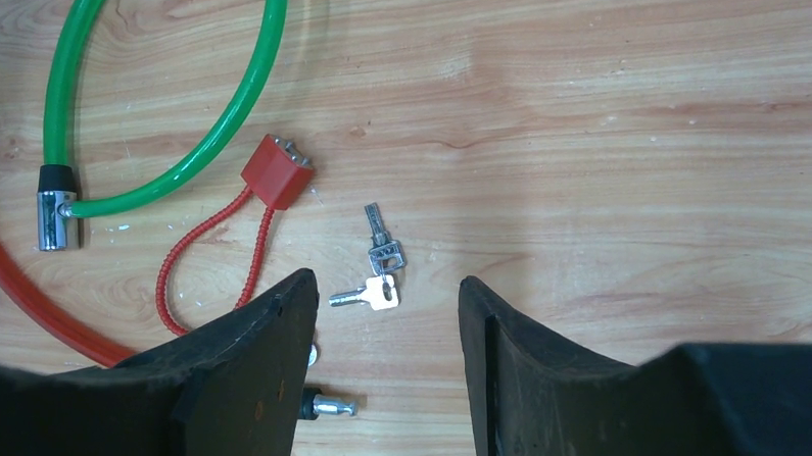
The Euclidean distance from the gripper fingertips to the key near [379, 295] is 0.097 m.
